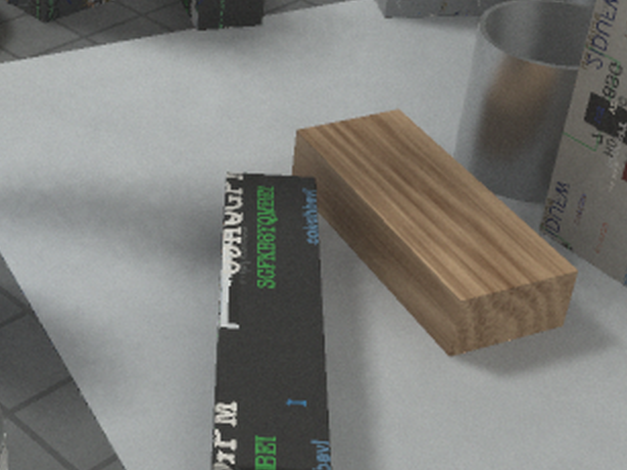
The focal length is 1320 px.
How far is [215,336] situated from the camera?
59.7cm

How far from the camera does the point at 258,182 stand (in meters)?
0.635

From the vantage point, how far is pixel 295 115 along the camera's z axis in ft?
2.516

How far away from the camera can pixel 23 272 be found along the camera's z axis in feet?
2.038

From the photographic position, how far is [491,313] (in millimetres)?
599

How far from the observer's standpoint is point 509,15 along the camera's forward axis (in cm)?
73.0

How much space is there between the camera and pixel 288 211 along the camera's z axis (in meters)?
0.618

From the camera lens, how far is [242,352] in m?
0.531
